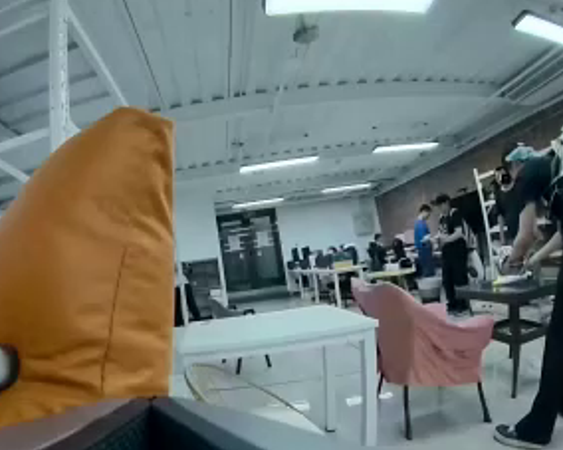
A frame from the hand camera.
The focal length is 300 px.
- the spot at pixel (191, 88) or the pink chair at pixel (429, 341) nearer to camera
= pink chair at pixel (429, 341)
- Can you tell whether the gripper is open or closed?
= No, its jaws aren't clearly visible.
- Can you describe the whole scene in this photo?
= This is a large indoor room with a high white ceiling and long bright lights, and several people are standing or working around tables. Chairs and tables are spread across the pale floor, with a dark doorway at the back. A large orange object with a visible seam fills much of the left side.
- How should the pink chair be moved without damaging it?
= Lift it by its frame; don't pull the fabric.
